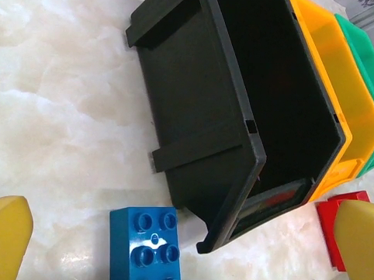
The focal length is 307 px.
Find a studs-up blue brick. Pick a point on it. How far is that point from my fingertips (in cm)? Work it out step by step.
Where the fingertips would meet: pixel (183, 214), depth: about 9.4 cm
Studs-up blue brick: pixel (145, 244), depth: about 15.3 cm
Forward = object depth - fingertip depth = 15.3 - 9.4 = 5.9 cm
Right of the fingertips: about -1.8 cm
Down from the fingertips: about 3.7 cm
Distance = sqrt(forward^2 + right^2 + down^2) = sqrt(5.9^2 + (-1.8)^2 + 3.7^2) = 7.2 cm
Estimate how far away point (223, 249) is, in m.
0.211
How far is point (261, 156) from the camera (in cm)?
14.3
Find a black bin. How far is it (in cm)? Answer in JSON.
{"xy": [193, 92], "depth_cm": 17.9}
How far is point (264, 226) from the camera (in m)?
0.250
